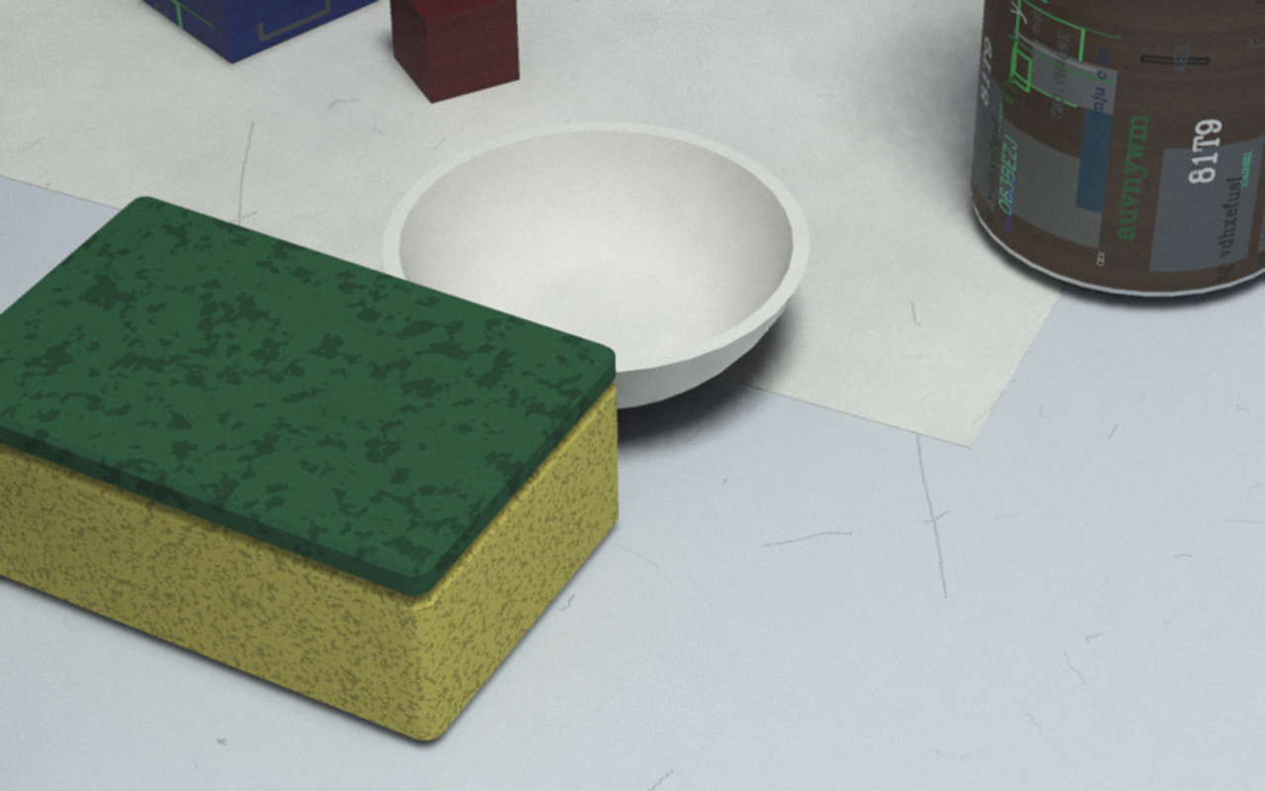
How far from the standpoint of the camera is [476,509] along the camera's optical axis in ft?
1.514

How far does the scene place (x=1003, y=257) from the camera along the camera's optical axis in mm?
576

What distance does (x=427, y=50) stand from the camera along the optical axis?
61.2 centimetres

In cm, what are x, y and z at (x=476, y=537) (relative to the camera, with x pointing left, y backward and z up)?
(2.5, -46.3, -2.2)

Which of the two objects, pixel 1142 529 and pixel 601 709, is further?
pixel 1142 529

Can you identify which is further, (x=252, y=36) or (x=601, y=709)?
(x=252, y=36)

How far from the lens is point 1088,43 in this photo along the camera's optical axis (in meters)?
0.530

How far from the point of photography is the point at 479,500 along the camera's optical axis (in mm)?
462

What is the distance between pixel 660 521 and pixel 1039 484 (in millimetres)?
68

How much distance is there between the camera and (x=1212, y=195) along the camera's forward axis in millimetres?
545

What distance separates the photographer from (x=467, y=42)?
616 millimetres

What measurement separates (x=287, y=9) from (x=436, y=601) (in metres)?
0.217

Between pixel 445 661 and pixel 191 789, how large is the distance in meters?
0.045

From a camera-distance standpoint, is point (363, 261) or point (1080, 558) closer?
point (1080, 558)

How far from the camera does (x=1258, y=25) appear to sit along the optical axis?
524 mm

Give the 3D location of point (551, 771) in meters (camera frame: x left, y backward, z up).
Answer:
(0.013, -0.470, -0.060)

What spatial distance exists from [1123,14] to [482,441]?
0.469ft

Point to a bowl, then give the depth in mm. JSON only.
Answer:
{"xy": [611, 244], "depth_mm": 570}
